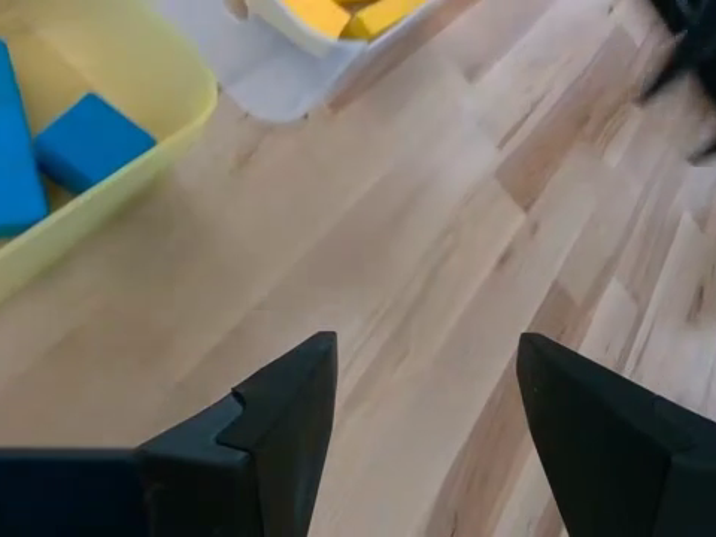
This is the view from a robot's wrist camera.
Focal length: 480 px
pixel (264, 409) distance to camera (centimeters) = 7
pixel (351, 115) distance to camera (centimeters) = 28
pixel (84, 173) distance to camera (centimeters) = 19
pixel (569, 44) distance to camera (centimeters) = 41
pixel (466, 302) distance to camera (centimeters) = 29
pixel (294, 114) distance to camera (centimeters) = 27
